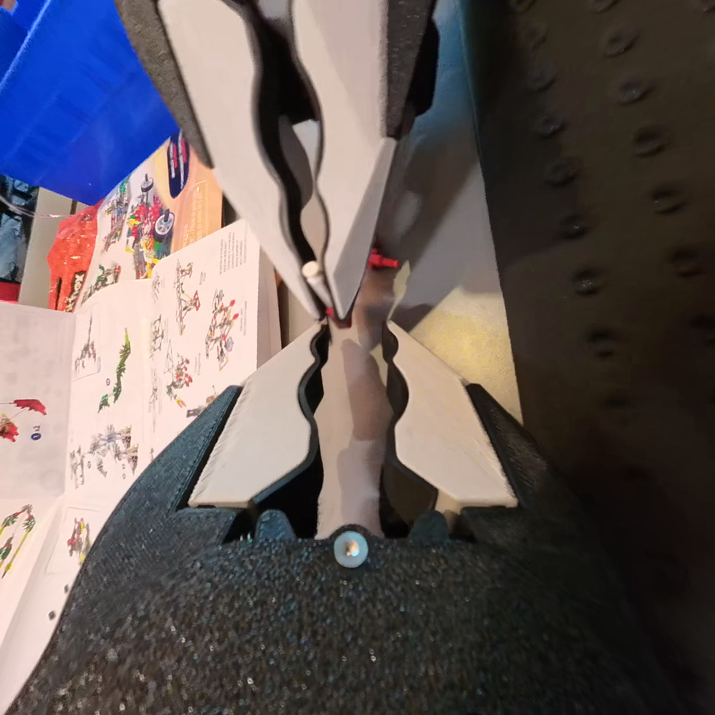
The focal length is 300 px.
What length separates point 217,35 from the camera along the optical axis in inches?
3.30

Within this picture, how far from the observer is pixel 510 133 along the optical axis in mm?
123

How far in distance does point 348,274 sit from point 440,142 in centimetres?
10.5

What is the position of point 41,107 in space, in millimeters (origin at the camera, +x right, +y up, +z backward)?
(-272, 215, -258)

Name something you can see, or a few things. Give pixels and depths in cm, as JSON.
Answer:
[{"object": "pale table", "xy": [464, 340], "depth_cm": 13.7}]

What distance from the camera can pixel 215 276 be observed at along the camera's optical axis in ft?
0.648

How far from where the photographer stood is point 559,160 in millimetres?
112

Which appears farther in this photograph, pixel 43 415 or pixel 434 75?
pixel 43 415

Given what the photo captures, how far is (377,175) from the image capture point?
9.3 centimetres

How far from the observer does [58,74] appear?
23.6 centimetres

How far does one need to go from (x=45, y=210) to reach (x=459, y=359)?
27.11 inches

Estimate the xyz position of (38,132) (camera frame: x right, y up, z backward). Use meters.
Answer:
(-0.297, 0.209, -0.279)

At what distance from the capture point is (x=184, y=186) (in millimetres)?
256

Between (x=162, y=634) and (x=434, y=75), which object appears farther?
(x=434, y=75)

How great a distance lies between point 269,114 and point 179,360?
0.162 meters

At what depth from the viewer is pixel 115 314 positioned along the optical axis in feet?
0.865

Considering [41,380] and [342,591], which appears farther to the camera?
[41,380]

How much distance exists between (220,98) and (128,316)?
233 millimetres
